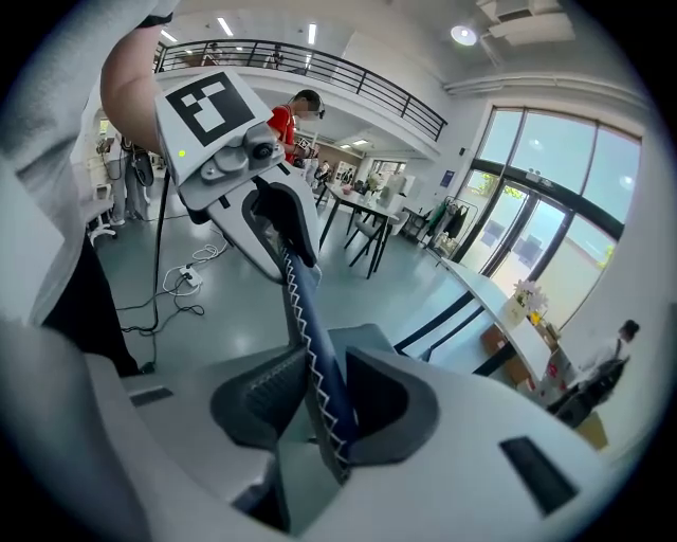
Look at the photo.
Is the backrest at (308, 319) further away from the camera than the spot at (199, 240)? Answer: No
Distance of the spot at (447, 154) from the lens? Answer: 2.96 m
For this image, determine the depth of the spot at (383, 168). Answer: 4.73 m
From the camera's point of view, which is nearer: the spot at (403, 128) or the spot at (372, 237)? Answer: The spot at (372, 237)
Which is more close to camera, the spot at (202, 240) or the spot at (441, 173)? Answer: The spot at (202, 240)
